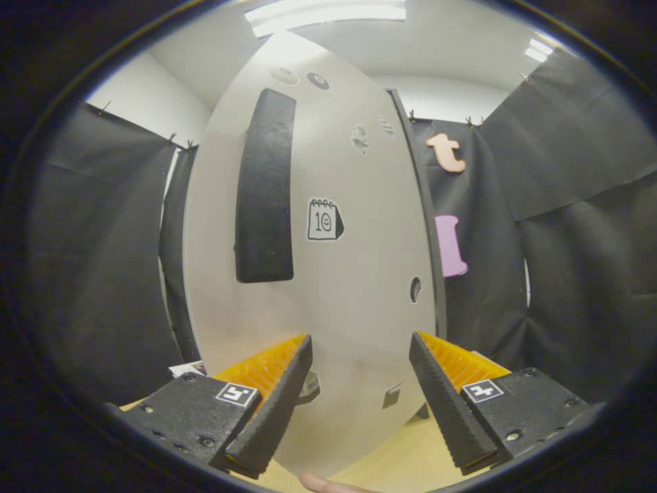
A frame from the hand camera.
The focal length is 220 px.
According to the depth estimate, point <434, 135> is 100.8 cm from the camera.
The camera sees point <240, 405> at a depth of 6.2 cm.
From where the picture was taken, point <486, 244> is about 87.7 cm away.
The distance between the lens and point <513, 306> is 79.2 cm.
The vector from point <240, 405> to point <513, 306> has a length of 122.4 cm.
